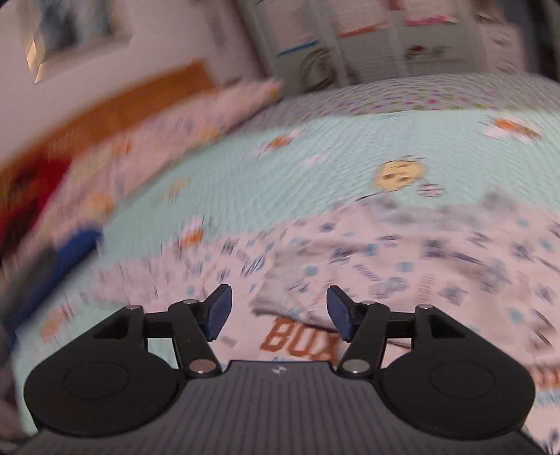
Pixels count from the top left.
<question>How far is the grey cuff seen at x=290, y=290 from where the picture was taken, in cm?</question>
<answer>23.0</answer>
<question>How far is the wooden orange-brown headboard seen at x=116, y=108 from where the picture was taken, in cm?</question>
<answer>118.7</answer>
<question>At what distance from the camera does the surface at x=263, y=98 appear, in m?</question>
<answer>1.384</answer>
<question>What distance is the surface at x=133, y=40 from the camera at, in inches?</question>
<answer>50.0</answer>
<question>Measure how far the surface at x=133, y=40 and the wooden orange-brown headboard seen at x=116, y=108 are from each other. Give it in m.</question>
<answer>0.644</answer>
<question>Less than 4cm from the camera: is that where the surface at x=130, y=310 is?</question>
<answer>Nope.</answer>
